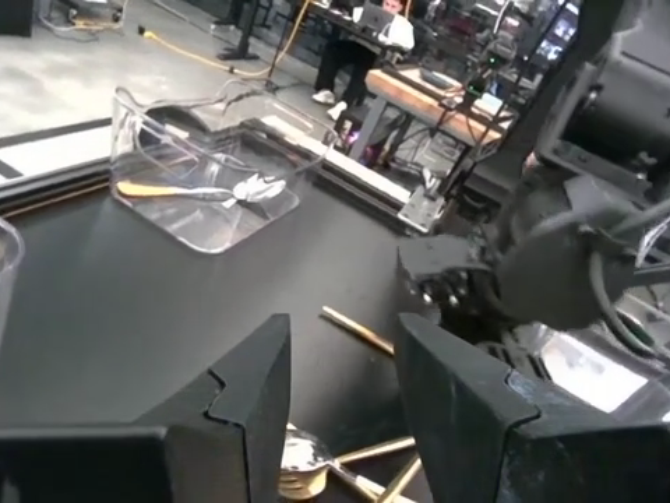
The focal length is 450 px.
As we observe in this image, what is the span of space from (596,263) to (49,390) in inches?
12.95

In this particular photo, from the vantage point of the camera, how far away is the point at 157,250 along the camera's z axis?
0.425m

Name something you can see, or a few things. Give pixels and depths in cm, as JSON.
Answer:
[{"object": "silver spoon bowl", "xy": [302, 457], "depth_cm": 29.4}]

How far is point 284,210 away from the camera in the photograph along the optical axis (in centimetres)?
59.4

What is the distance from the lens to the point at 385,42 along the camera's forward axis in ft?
12.229

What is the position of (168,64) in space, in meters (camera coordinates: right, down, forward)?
(-1.355, -1.512, 3.580)

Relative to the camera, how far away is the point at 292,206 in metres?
0.612

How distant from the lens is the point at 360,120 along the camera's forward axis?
105.79 inches

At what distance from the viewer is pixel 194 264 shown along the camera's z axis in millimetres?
432

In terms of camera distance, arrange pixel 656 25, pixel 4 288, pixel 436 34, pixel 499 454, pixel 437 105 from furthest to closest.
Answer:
1. pixel 436 34
2. pixel 437 105
3. pixel 656 25
4. pixel 4 288
5. pixel 499 454

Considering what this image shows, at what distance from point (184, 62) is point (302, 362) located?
13.118 feet

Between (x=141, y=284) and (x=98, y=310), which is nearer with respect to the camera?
(x=98, y=310)

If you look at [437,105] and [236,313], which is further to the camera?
[437,105]

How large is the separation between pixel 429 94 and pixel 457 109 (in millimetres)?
150

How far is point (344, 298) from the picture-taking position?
490 millimetres

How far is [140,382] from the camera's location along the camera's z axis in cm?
30.5

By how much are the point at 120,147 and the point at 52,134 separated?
202.6 cm

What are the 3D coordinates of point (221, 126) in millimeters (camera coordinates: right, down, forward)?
(-170, -186, 665)
